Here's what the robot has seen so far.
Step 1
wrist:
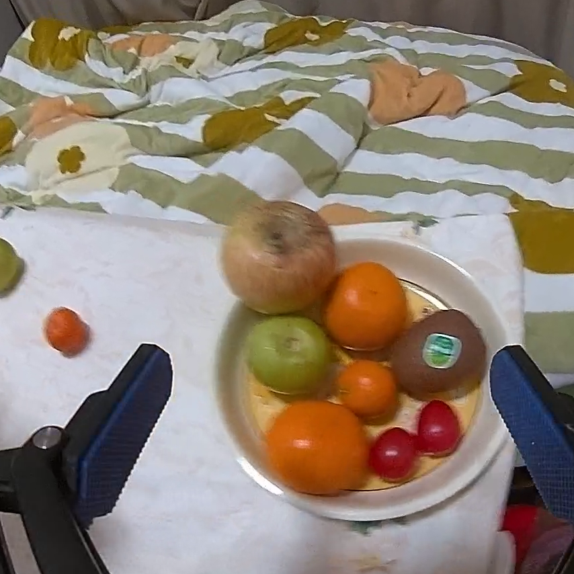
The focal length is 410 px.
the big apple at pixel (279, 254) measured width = 6.9 centimetres
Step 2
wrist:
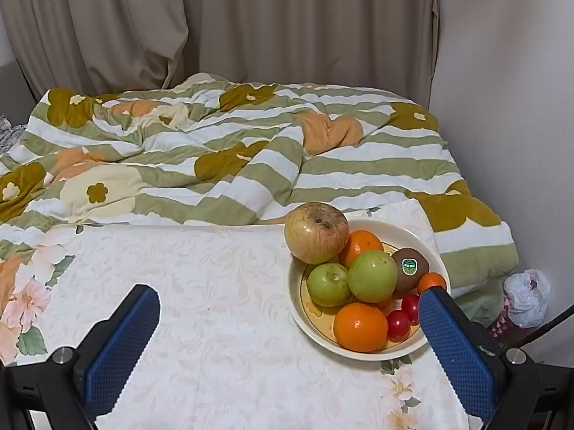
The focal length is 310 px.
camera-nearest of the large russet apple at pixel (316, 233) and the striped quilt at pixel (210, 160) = the large russet apple
